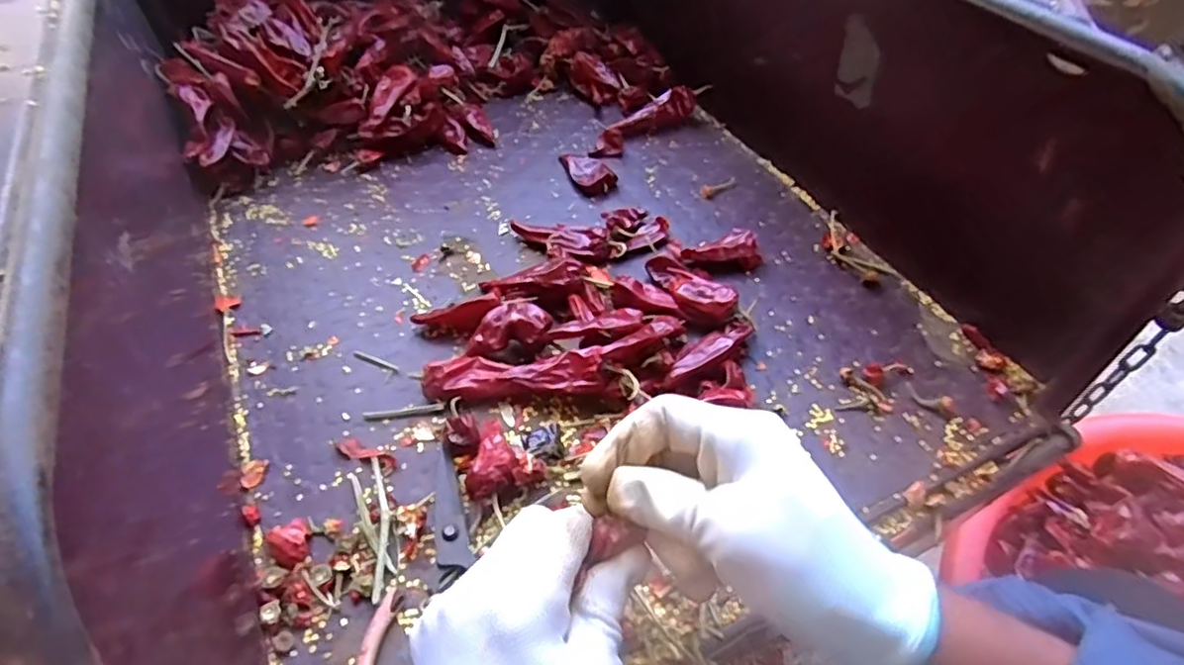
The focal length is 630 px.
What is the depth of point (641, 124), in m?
0.678
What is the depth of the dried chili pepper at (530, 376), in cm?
46.4
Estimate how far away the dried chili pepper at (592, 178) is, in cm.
64.6
